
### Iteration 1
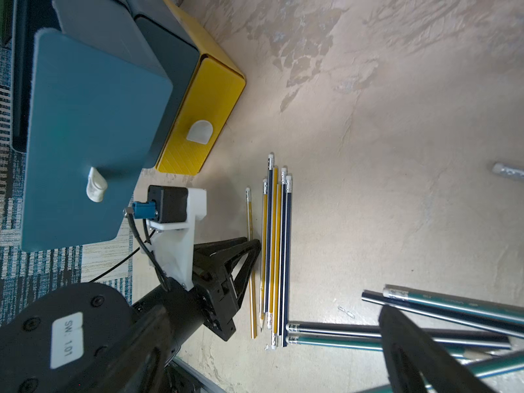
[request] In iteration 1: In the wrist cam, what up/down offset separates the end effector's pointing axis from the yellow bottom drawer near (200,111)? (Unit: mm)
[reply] 45 mm up

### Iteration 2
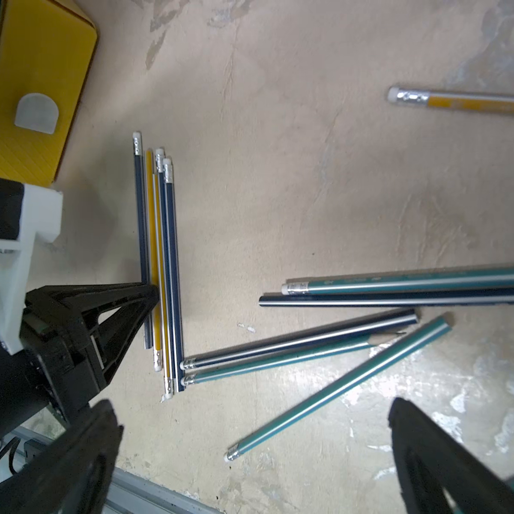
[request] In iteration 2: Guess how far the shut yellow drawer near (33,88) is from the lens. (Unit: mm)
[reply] 282 mm
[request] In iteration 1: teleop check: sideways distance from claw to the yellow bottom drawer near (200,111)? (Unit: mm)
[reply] 108 mm left
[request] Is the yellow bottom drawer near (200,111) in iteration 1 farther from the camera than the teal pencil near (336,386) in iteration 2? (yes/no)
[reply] yes
